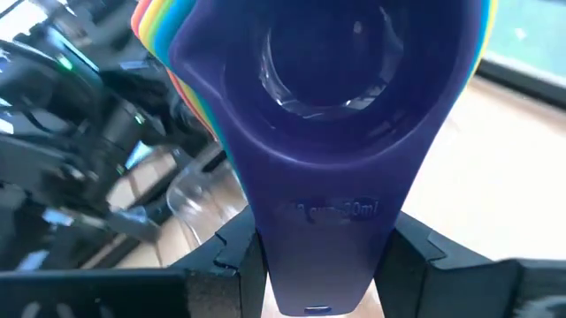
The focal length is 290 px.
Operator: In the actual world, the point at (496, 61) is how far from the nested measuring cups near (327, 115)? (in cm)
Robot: 44.9 cm.
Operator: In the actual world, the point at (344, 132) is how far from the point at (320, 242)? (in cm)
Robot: 3.3 cm.
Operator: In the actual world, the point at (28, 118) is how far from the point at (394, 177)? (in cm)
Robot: 32.0 cm.
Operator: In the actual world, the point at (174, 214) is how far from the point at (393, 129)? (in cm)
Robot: 48.3 cm.
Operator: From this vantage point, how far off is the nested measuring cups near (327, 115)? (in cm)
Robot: 7.1 cm.
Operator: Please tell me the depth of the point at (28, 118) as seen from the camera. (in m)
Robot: 0.253 m.
